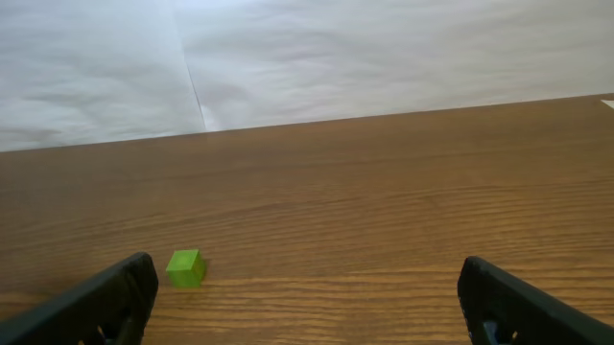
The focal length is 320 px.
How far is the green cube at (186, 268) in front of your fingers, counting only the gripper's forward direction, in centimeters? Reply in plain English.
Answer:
Only counting the approach direction, the green cube at (186, 268) is forward of the fingertip plane by 15.6 cm.
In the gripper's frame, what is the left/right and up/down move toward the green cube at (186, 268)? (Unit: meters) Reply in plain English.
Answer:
Aligning the claw with the green cube at (186, 268) in the end effector's frame takes 0.122 m to the left and 0.156 m down.
